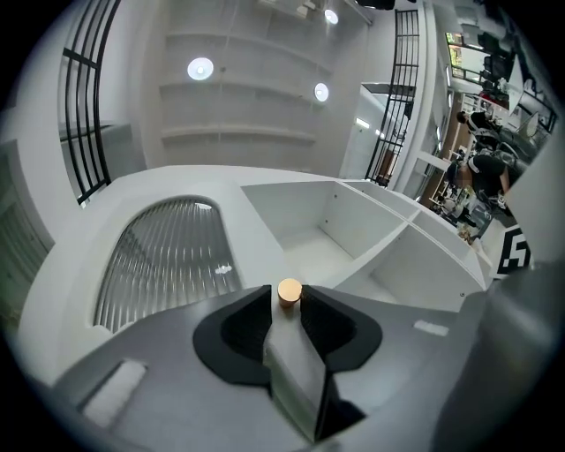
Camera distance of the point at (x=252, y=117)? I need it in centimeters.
332.1 cm
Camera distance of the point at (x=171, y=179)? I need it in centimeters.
98.8 cm
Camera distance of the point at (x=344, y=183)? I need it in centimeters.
52.5 cm
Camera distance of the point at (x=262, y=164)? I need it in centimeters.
436.6 cm
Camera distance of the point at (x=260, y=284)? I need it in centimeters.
12.5 cm
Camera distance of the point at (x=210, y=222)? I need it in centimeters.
18.9 cm
